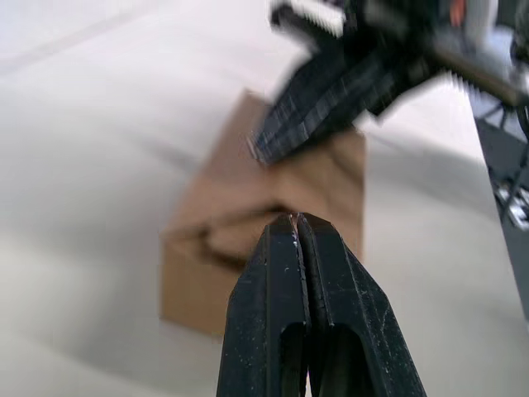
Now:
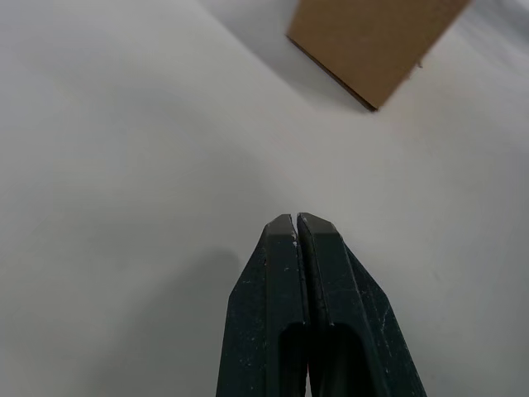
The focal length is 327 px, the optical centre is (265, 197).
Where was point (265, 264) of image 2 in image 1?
on the gripper
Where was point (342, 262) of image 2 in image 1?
on the gripper
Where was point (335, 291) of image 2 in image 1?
on the gripper
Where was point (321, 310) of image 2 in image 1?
on the gripper
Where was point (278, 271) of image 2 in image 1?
on the gripper
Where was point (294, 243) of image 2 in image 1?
on the gripper
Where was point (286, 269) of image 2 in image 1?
on the gripper
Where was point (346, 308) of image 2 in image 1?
on the gripper
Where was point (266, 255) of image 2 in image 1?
on the gripper
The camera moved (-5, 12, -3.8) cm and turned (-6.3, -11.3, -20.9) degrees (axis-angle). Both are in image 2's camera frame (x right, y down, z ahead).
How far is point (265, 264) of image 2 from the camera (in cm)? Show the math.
Match in image 1: it moves with the camera, so can't triangulate
Depth by eye ≈ 7.1 cm
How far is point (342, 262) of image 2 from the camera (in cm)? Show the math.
Match in image 1: it moves with the camera, so can't triangulate
Depth by eye ≈ 6.6 cm
